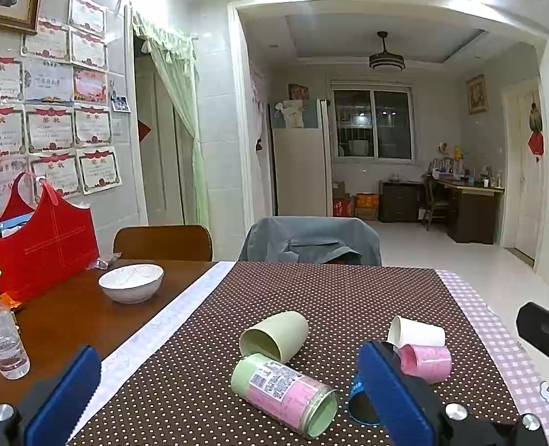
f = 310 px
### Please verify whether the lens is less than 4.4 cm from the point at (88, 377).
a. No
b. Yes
a

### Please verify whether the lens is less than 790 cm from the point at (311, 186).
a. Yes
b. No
a

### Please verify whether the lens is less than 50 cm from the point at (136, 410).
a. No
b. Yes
b

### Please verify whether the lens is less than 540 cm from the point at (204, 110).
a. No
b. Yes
b

